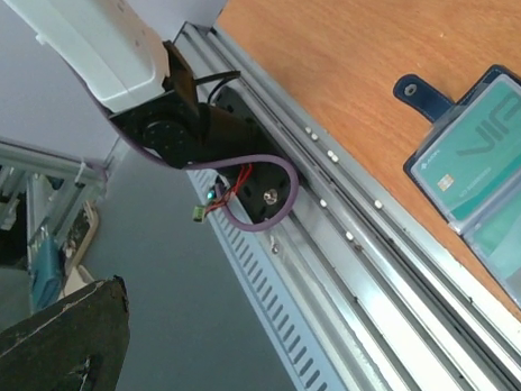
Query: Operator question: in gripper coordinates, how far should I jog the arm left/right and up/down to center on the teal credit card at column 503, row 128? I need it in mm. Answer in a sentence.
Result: Go 112 millimetres right and 42 millimetres down.
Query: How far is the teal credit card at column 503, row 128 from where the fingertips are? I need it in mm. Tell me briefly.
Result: 227 millimetres.
